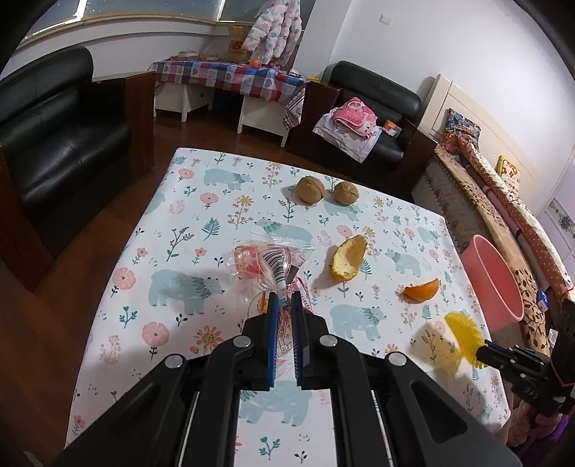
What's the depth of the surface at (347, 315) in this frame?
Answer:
0.20 m.
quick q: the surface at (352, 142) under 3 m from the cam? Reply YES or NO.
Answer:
YES.
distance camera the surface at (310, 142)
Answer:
1.35 m.
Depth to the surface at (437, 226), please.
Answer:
0.37 m.
